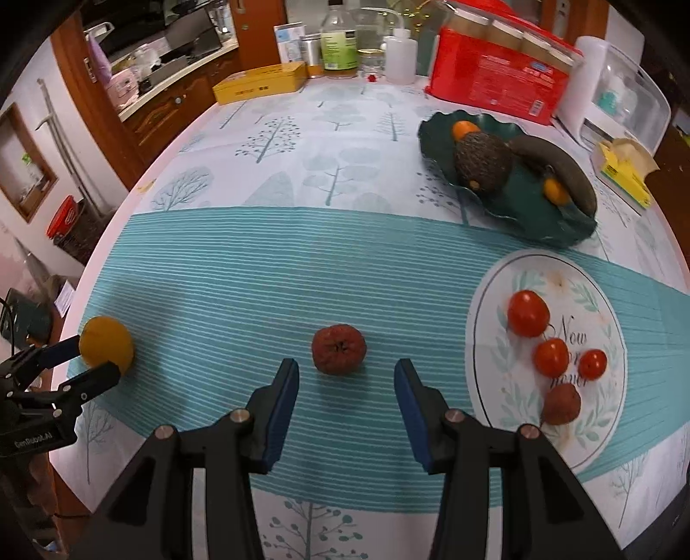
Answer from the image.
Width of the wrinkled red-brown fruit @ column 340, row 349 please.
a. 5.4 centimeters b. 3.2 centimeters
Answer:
b. 3.2 centimeters
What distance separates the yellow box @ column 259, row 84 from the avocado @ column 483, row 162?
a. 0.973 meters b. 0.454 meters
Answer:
b. 0.454 meters
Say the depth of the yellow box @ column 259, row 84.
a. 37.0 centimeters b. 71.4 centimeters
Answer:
a. 37.0 centimeters
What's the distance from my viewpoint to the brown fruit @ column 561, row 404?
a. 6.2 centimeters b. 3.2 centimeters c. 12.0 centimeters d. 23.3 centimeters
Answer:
c. 12.0 centimeters
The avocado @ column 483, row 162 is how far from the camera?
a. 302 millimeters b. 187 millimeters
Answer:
b. 187 millimeters
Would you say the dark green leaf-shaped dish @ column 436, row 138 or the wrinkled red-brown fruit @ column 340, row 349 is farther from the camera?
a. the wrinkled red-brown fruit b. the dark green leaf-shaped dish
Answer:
b. the dark green leaf-shaped dish
